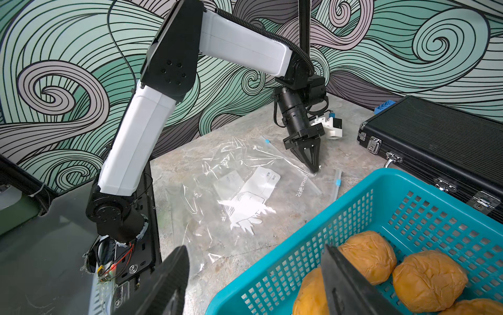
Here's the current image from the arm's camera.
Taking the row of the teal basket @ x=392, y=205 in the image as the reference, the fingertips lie below it.
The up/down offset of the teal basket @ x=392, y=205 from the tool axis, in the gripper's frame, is 12.3 cm down.
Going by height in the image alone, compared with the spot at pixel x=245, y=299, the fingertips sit higher.
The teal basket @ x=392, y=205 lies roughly 32.2 cm from the fingertips.
